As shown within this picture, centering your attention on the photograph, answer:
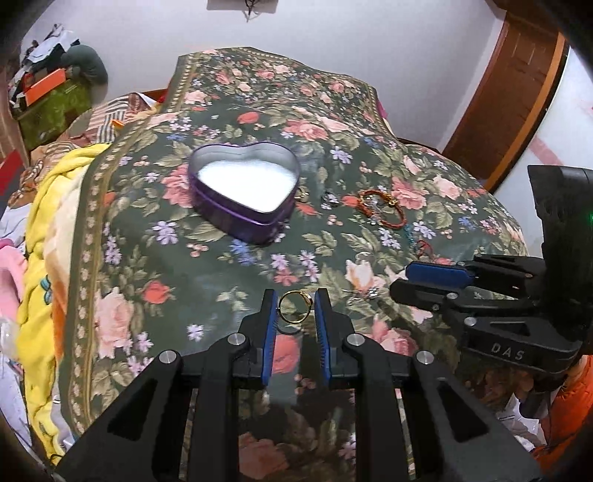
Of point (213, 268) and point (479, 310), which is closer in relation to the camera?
point (479, 310)

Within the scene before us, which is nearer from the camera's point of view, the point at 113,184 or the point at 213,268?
the point at 213,268

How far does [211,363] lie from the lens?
64 mm

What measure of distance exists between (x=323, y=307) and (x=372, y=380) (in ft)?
0.15

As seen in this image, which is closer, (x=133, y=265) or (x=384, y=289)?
(x=133, y=265)

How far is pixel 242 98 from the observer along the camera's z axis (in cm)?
50.4

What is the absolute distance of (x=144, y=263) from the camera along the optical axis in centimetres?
13.7

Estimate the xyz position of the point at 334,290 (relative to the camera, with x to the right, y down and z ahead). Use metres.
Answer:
(0.027, 0.038, 0.164)

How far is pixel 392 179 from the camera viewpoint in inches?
10.94

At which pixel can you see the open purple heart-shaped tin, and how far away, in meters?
(245,192), 0.171 meters

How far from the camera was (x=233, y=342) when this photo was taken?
76 mm

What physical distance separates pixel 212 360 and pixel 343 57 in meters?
1.70

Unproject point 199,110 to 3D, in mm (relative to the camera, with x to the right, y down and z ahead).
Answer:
(-140, -183, 265)

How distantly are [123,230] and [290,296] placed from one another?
0.14 m

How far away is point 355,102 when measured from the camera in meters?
0.69

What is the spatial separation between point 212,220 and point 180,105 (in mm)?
414

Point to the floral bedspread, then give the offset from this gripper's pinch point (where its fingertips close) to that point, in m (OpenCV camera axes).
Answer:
[156, 266], offset (-0.098, -0.015, 0.005)

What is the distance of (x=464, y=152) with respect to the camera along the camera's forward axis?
1.55 m

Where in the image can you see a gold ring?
[295, 306]

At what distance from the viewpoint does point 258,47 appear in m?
1.02
